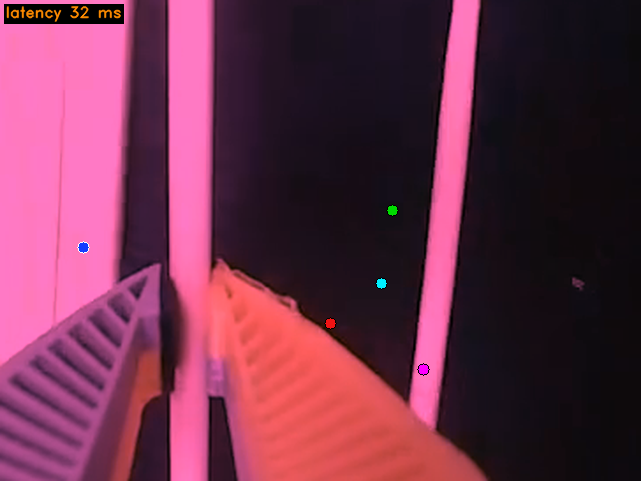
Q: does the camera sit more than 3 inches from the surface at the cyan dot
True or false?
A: True
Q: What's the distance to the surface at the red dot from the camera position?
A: 6.3 inches
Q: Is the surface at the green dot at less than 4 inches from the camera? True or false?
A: False
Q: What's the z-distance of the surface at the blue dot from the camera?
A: 5.9 inches
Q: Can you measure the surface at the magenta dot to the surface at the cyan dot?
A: 0.8 inches
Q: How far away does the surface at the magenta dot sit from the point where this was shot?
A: 6.4 inches
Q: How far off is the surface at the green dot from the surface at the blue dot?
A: 2.3 inches
